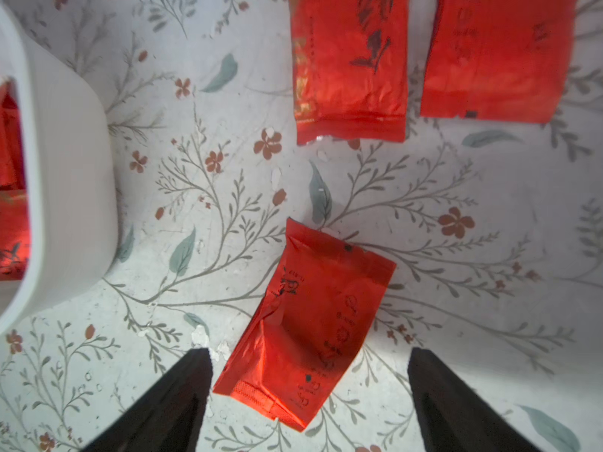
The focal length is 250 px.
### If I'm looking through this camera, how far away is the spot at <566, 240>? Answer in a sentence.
From the viewpoint of this photo, the spot at <566, 240> is 10.7 cm away.

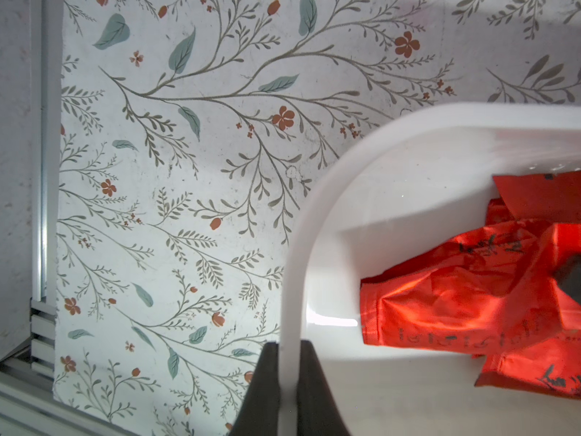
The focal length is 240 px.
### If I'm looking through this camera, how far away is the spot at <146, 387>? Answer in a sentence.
From the viewpoint of this photo, the spot at <146, 387> is 25.0 cm away.

